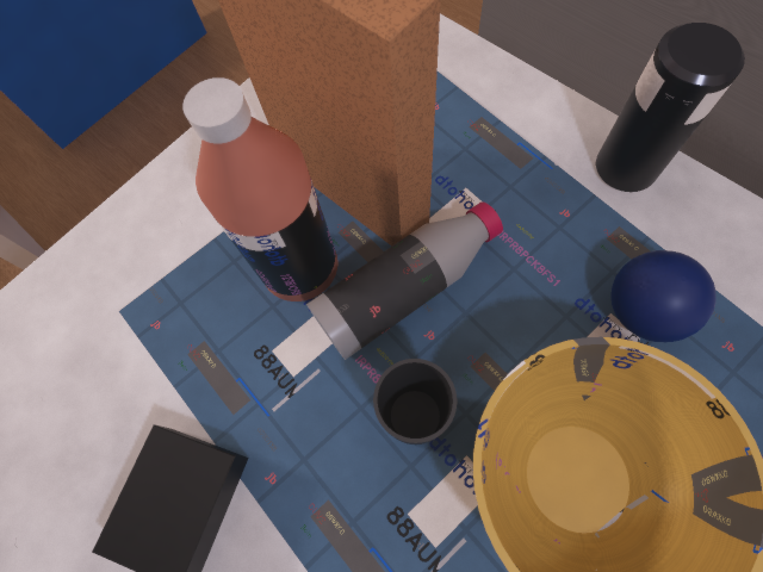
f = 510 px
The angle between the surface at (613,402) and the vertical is 36°.
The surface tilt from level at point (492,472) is 61°.
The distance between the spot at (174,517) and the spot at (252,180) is 9 in.
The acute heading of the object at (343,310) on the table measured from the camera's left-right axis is 36°.
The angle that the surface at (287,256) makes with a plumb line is 0°.
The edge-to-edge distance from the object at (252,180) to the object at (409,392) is 4 in.
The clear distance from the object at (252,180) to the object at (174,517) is 5 in.
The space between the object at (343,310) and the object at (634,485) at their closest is 4 in.
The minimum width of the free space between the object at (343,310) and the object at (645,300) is 4 in.
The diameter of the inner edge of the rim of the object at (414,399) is 2 in.
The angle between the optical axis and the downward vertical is 22°.
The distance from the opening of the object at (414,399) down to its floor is 3 in.
